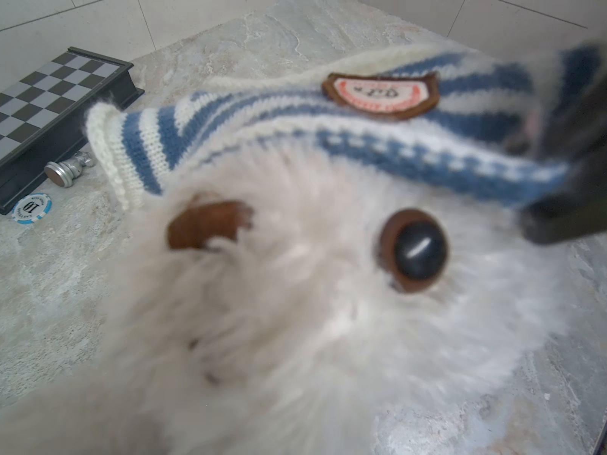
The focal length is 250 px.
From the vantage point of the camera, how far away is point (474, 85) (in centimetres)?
7.2

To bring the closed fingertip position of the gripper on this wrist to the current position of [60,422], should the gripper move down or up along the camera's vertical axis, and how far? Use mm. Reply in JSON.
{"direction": "down", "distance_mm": 84}

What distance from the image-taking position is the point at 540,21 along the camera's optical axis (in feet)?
1.62

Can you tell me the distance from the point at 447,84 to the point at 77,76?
0.47m

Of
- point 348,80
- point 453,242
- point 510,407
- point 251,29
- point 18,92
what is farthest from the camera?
point 251,29

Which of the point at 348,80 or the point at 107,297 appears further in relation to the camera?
the point at 107,297

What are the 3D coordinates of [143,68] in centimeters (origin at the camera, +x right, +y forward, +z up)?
(-27.7, 42.0, 25.5)

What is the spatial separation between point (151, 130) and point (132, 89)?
1.223ft

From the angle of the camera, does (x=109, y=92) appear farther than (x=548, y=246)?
Yes

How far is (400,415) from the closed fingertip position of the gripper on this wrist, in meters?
0.16

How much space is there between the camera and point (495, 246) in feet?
0.19

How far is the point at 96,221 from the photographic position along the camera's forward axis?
258 mm

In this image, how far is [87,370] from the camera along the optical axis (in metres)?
0.18

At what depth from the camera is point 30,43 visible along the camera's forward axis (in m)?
0.35

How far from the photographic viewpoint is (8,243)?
234 millimetres

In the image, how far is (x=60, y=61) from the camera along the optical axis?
1.152ft

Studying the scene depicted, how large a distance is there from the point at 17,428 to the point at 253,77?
0.48 metres

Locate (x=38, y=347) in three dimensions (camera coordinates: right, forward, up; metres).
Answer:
(-0.232, 0.189, -0.097)

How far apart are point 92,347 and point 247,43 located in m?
0.51

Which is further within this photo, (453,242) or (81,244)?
(81,244)

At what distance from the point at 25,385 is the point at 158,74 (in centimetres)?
43.6

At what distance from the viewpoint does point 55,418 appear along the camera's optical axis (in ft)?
0.55

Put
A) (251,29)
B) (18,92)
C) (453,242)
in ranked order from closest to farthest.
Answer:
(453,242) → (18,92) → (251,29)

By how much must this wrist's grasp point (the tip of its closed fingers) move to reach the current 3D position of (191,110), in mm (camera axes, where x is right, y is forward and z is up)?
(-32, 9, 99)

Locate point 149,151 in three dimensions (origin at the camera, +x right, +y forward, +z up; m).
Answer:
(-0.063, 0.098, 0.029)

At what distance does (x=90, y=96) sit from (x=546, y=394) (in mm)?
559

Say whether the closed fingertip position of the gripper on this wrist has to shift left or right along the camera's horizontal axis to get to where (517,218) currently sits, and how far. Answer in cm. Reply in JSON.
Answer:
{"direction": "right", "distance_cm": 5.7}
